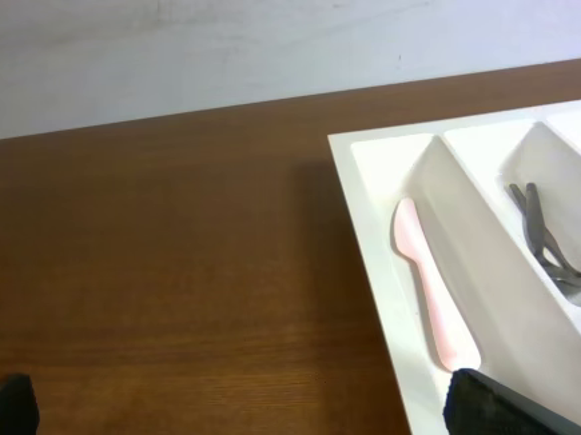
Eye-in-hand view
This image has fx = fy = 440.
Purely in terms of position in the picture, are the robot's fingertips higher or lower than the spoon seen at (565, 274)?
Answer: lower
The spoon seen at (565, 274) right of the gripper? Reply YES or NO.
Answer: YES
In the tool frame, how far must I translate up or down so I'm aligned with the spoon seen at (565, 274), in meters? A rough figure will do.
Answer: down: 0.08 m
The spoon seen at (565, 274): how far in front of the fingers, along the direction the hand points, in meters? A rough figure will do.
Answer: ~0.18 m
